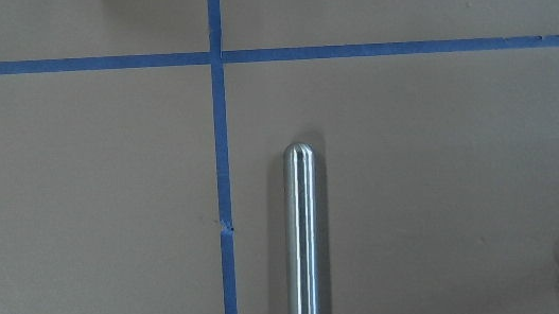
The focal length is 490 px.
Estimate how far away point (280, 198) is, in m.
0.394
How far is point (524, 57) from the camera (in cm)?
40.2
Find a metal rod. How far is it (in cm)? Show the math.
Pixel: (299, 157)
Endpoints: (287, 258), (316, 257)
Apparent size = √((316 - 287)² + (258 - 257)²) = 29 px
Actual size ≈ 2.2 cm
Depth = focal length × actual size / apparent size = 490 × 2.2 / 29 = 37.2 cm
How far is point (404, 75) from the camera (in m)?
0.398
